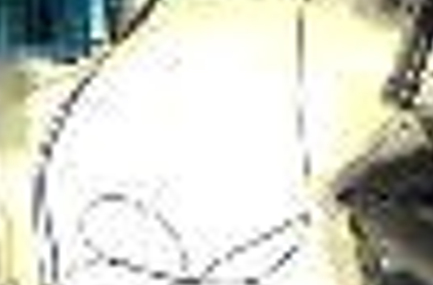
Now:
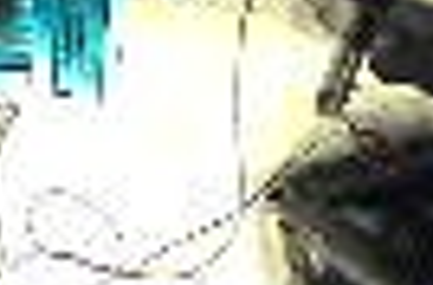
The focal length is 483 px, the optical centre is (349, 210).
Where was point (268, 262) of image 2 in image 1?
[337, 266]
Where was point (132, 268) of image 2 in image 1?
[192, 275]
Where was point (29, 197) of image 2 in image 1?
[83, 203]
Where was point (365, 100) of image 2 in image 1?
out of view
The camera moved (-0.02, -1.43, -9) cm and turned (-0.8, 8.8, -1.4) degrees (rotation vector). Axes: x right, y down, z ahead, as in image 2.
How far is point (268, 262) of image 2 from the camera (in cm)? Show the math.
Match in image 1: (337, 266)
Lens distortion: small
With the camera's turn undone = (337, 266) rotated by (0.8, -8.8, 1.4) degrees = (261, 259)
Parallax in x = 261 − 268 = -7 px, too small to triangulate
Estimated depth ≈ 137.4 cm
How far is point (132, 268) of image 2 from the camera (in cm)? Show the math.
Match in image 1: (192, 275)
Lens distortion: too large to triangulate
Estimated depth ≈ 112.4 cm
